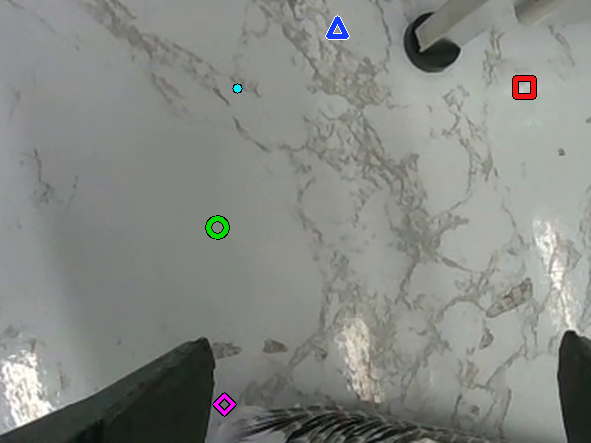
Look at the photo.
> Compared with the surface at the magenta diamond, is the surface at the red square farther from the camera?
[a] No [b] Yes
b
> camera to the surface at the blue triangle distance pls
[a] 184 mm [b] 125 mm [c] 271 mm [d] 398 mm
c
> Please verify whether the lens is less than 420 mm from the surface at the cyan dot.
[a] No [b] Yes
b
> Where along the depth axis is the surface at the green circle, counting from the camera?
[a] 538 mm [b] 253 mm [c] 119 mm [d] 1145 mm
b
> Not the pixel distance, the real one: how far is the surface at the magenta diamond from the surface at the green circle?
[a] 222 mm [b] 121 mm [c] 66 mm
c
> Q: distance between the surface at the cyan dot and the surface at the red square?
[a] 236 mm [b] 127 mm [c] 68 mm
b
